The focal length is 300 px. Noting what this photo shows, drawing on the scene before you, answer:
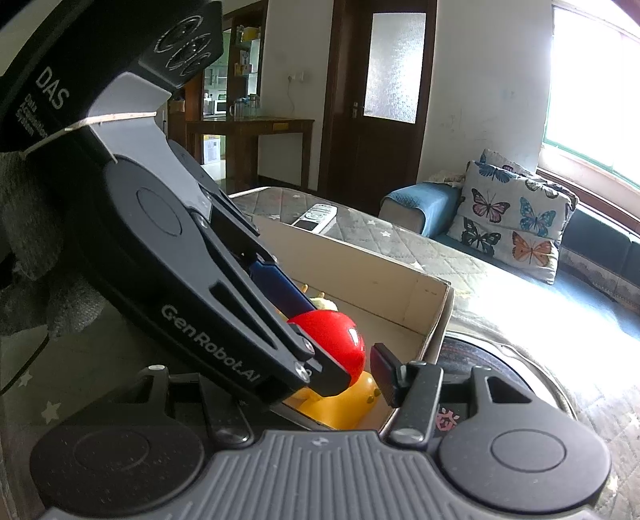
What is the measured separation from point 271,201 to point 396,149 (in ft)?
5.900

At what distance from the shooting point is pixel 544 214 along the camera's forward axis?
113.6cm

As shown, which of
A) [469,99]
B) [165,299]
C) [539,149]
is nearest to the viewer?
[165,299]

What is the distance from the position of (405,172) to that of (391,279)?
208.3 cm

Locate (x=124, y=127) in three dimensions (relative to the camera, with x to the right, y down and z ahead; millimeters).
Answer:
(-66, -50, 75)

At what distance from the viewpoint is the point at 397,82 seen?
1974 mm

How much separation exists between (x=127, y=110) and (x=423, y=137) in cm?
203.2

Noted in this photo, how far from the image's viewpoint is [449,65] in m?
1.409

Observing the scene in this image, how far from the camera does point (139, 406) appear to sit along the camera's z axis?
5.8 centimetres

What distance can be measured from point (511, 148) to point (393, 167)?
95.6 centimetres

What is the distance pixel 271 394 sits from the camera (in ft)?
0.274

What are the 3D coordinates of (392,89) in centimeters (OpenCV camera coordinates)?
(59.7, -153.4, 202.8)

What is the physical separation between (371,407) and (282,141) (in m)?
2.688

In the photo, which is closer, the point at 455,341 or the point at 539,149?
the point at 455,341

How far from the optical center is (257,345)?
7.4 cm

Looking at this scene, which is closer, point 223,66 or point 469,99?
point 469,99

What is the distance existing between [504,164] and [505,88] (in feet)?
1.798

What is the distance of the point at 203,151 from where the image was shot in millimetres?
3716

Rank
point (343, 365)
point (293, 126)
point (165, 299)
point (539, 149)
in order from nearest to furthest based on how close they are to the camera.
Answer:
point (165, 299), point (343, 365), point (539, 149), point (293, 126)

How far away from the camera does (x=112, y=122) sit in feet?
0.220

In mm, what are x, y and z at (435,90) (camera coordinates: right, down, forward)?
(752, -1209, 1548)

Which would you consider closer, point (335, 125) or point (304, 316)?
point (304, 316)

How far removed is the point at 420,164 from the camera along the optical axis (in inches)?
72.20
